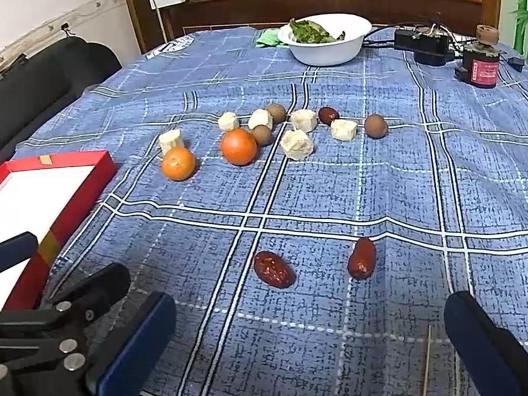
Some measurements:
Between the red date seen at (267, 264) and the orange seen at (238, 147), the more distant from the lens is the orange.
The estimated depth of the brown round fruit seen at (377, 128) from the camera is 29.5 cm.
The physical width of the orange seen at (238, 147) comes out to 3.6 cm.
